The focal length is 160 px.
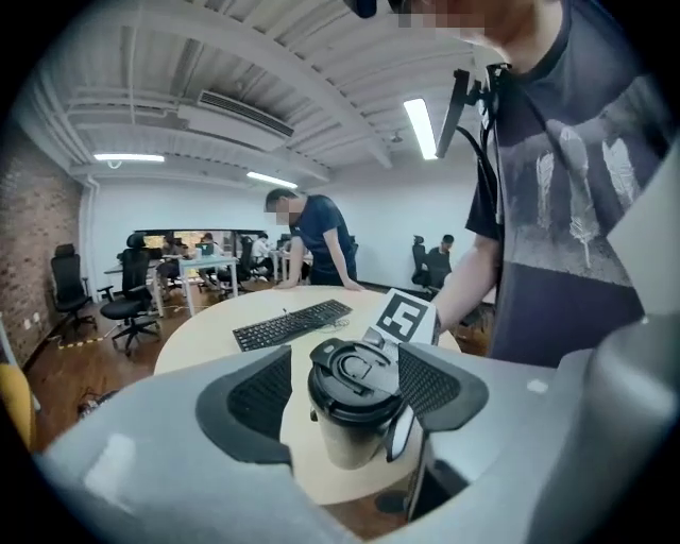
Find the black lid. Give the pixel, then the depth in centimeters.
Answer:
(360, 375), 11.3 centimeters

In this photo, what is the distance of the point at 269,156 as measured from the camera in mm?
2525

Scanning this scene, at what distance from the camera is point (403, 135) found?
7.070 ft

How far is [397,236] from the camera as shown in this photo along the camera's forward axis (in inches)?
119.64

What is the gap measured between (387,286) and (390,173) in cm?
233.3

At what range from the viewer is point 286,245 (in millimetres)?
3336

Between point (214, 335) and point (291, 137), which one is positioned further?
point (291, 137)

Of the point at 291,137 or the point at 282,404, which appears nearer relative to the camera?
the point at 282,404

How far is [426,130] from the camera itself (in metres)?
1.349

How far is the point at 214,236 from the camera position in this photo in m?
3.172

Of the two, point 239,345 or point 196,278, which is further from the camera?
point 196,278

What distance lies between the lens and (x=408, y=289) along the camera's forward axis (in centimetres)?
304.6

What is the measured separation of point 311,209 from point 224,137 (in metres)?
2.496

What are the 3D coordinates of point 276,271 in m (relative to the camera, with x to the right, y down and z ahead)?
(-1.594, 0.075, 3.725)

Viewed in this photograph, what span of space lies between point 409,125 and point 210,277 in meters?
4.548

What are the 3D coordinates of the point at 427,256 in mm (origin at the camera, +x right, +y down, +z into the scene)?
(1331, -185, 2356)

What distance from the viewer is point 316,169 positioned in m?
3.389

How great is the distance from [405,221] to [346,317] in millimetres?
2826
